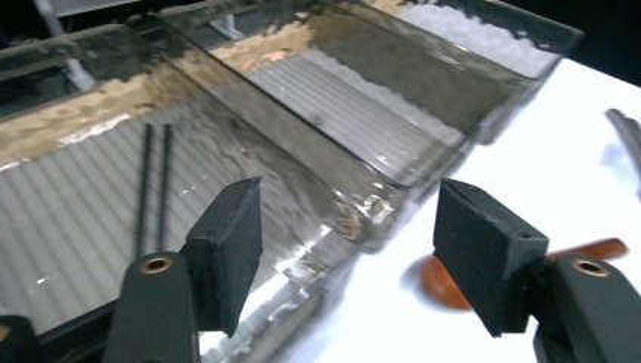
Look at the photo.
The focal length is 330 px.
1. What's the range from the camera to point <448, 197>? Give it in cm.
9.1
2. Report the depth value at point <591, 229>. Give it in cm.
27.2
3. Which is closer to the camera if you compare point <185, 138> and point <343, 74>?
point <185, 138>
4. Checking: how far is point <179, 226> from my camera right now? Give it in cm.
23.1
